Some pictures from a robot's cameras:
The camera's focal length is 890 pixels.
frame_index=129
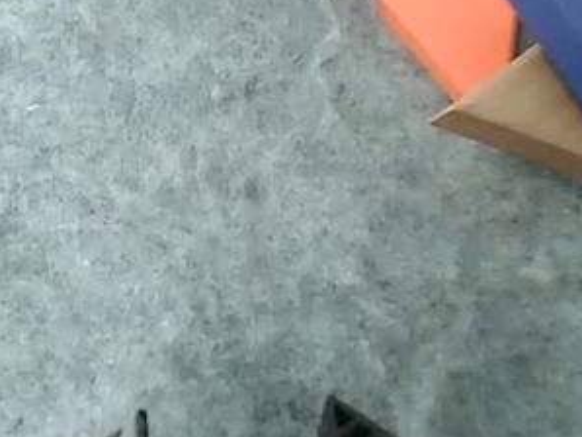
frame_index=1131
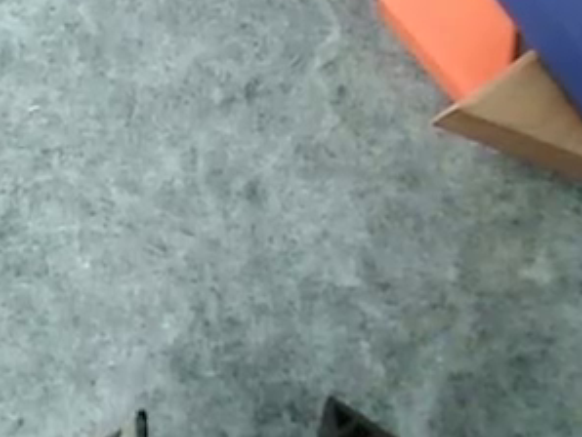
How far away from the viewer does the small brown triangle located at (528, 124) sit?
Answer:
14.8 centimetres
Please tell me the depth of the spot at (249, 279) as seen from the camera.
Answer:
14.7 centimetres
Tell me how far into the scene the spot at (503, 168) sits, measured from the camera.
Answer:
15.3 centimetres
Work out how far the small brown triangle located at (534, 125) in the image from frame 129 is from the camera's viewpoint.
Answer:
14.8 centimetres
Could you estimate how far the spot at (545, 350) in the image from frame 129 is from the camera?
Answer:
15.0 centimetres
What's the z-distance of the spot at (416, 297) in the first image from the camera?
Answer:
15.3 centimetres
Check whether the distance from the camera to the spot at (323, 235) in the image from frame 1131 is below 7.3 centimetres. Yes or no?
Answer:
no
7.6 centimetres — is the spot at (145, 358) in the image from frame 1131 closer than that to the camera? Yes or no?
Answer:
no
